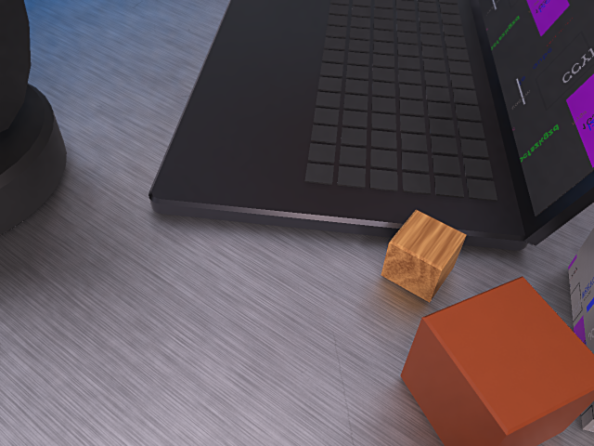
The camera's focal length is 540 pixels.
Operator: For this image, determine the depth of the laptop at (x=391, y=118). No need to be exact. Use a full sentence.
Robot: The estimated depth of the laptop at (x=391, y=118) from the camera is 36 cm.
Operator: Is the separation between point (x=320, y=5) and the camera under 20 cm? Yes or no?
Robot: No
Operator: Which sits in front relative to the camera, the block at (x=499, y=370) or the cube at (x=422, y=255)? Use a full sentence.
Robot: Of the block at (x=499, y=370) and the cube at (x=422, y=255), the shallower in depth is the block.
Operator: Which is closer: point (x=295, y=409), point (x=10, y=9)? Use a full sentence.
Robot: Of point (x=295, y=409) and point (x=10, y=9), the lower depth value goes to point (x=295, y=409).
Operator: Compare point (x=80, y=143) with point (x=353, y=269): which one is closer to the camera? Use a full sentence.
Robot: Between point (x=80, y=143) and point (x=353, y=269), the lens is nearest to point (x=353, y=269).
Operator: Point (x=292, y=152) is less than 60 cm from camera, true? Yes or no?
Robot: Yes
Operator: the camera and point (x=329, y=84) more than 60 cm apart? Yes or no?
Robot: No
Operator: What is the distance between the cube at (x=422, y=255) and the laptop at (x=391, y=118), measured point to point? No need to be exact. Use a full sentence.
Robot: The 3D distance between the cube at (x=422, y=255) and the laptop at (x=391, y=118) comes to 13 cm.
